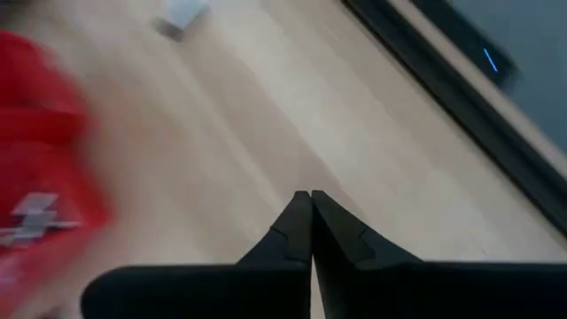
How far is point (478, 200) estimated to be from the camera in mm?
209

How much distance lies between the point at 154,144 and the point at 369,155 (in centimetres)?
20.1

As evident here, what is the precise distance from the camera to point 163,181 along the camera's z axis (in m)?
0.277

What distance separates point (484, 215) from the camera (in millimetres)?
208

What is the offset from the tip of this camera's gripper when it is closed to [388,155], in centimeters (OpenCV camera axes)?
(7.3, -2.1, 11.7)

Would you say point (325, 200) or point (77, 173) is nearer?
point (325, 200)

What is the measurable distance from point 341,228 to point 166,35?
0.281 meters

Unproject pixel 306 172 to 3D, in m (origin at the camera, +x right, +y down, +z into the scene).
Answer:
(0.021, 0.011, 0.242)

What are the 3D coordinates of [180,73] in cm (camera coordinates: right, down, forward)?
(-9.8, -8.1, 27.6)

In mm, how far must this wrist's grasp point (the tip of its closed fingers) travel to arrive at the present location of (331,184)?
131

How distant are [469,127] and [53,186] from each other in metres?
0.389

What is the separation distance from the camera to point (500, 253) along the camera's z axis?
0.671 feet

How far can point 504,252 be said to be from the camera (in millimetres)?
204

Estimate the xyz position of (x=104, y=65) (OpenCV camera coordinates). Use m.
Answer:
(-0.185, -0.098, 0.299)

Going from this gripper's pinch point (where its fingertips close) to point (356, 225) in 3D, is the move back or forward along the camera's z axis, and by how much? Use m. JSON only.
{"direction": "back", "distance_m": 0.033}

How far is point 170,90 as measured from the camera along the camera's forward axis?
0.279 meters

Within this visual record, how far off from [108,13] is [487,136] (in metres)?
0.369

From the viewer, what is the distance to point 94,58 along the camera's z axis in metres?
0.303

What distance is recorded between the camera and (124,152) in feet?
0.951

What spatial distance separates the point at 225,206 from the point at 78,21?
0.857ft

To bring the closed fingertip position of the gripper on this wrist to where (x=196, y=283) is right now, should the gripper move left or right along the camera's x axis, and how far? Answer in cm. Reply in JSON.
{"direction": "left", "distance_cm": 2.1}

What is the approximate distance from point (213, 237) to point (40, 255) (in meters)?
0.152

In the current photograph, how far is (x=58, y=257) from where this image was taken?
0.936 ft

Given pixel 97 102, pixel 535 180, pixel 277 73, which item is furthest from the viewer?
pixel 97 102

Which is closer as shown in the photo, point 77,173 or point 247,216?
point 247,216

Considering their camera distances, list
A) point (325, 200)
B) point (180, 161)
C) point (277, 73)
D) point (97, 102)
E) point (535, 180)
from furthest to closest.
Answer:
point (97, 102)
point (180, 161)
point (277, 73)
point (535, 180)
point (325, 200)

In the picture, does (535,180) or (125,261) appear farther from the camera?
(125,261)
